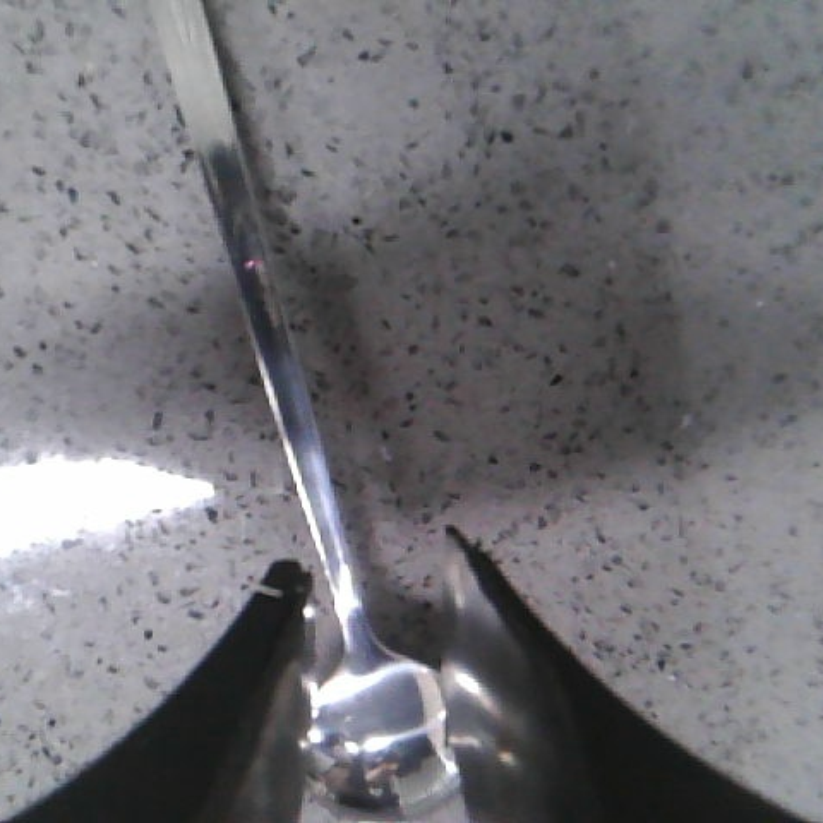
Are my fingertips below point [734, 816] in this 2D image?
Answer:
No
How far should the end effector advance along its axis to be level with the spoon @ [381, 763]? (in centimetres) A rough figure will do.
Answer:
About 4 centimetres
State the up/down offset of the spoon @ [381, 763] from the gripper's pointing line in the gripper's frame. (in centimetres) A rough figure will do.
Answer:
Down 6 centimetres
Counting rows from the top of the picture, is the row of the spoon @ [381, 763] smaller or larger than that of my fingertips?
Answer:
Larger
